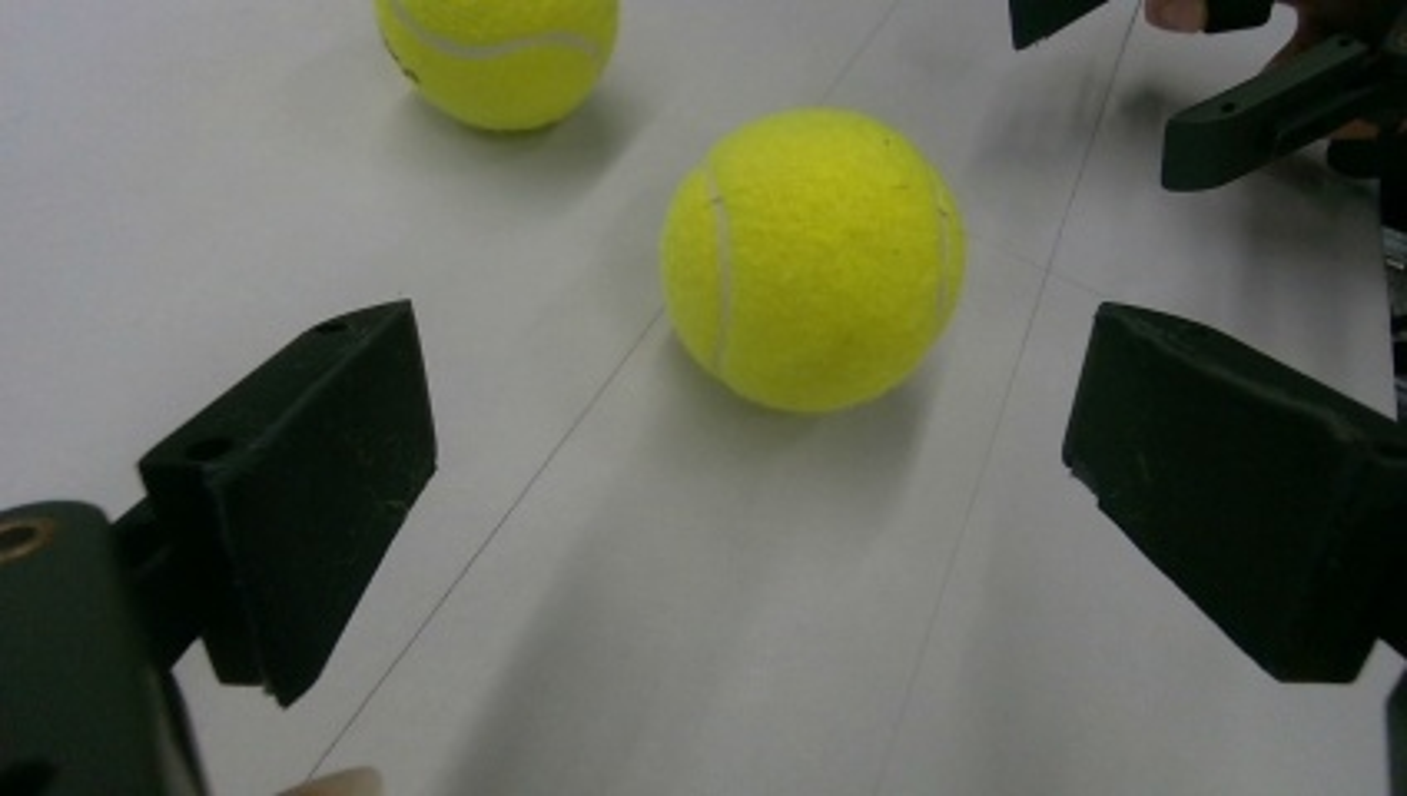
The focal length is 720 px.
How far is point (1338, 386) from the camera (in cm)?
21.8
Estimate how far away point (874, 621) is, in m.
0.16
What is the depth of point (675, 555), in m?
0.16
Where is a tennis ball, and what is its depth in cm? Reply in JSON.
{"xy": [814, 250], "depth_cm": 13.3}
